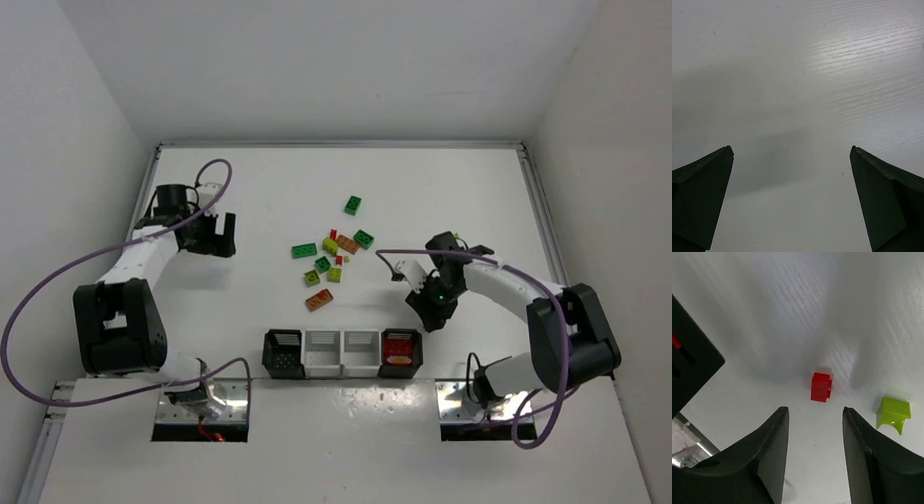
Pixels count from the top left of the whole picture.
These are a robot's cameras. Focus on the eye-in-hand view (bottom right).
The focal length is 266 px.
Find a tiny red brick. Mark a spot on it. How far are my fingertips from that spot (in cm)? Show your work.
Where the fingertips would meet: at (815, 412), depth ≈ 14.9 cm
Tiny red brick: at (821, 386), depth ≈ 15.5 cm
Ahead = object depth - fingertip depth = 15.5 - 14.9 = 0.6 cm
Right of the fingertips ≈ 0.4 cm
Down from the fingertips ≈ -1.4 cm
Total distance = √(ahead² + right² + down²) = √(0.6² + 0.4² + (-1.4)²) = 1.6 cm
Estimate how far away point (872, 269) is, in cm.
11.9
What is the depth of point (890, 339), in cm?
13.6
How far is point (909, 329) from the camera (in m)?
0.13
